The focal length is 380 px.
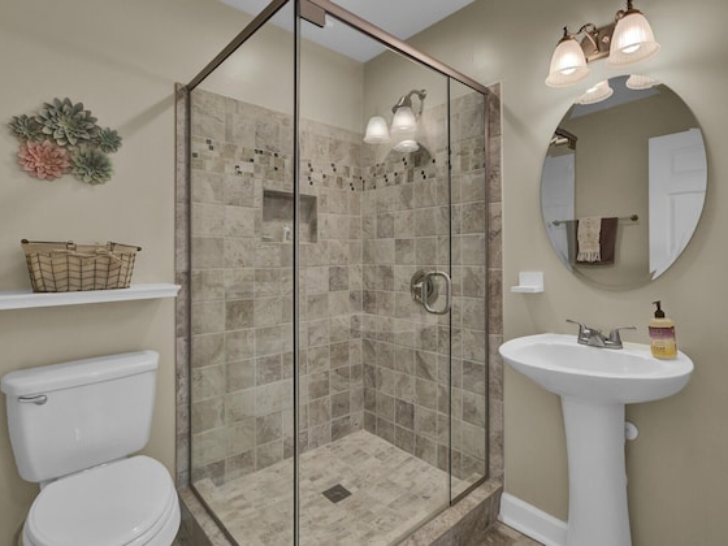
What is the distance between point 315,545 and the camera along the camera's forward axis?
1.63 m

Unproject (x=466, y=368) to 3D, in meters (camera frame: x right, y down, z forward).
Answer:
(0.54, 0.50, 1.99)

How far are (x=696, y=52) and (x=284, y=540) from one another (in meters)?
2.40

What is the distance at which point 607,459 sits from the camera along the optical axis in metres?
1.41

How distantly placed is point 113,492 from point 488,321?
5.66 feet

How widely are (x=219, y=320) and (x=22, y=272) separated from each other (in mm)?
757

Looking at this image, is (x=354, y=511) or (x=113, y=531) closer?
(x=113, y=531)

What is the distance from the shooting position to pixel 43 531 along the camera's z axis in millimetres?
1176

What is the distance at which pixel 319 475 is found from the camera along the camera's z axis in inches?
83.7

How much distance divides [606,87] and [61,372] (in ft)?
8.13

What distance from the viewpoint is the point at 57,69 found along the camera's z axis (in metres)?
1.65

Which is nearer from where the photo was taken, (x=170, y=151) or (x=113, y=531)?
(x=113, y=531)

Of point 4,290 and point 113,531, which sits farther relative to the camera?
point 4,290

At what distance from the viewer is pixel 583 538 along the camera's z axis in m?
1.46

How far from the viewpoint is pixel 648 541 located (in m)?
1.51

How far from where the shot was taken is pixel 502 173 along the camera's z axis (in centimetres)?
193

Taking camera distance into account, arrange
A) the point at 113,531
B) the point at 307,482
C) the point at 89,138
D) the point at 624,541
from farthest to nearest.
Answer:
the point at 307,482 → the point at 89,138 → the point at 624,541 → the point at 113,531

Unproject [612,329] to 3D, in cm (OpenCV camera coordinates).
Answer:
(105, 24, 157)

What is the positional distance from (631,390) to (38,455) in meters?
2.09

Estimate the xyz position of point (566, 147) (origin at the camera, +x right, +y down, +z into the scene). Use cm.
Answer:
(92, -57, 170)

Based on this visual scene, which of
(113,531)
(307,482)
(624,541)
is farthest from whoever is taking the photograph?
(307,482)

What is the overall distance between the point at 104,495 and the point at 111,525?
0.64 feet

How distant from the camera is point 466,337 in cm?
197
